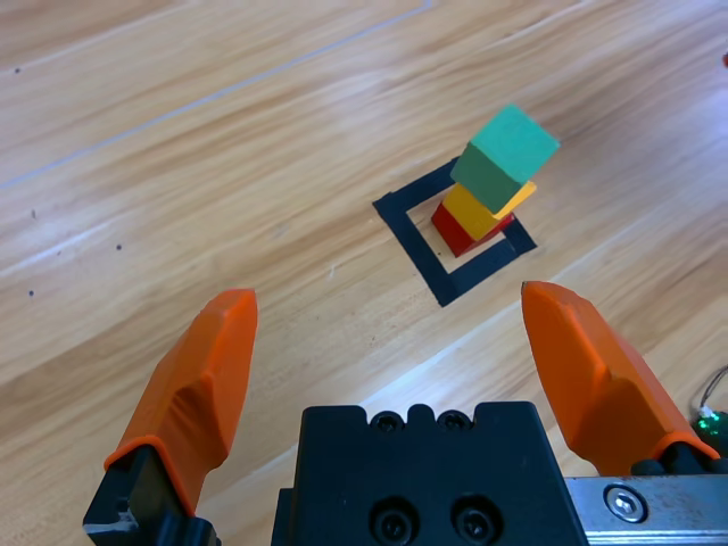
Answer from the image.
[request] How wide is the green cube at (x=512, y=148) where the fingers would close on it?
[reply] 5.5 centimeters
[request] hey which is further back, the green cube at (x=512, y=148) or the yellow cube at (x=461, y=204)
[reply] the yellow cube
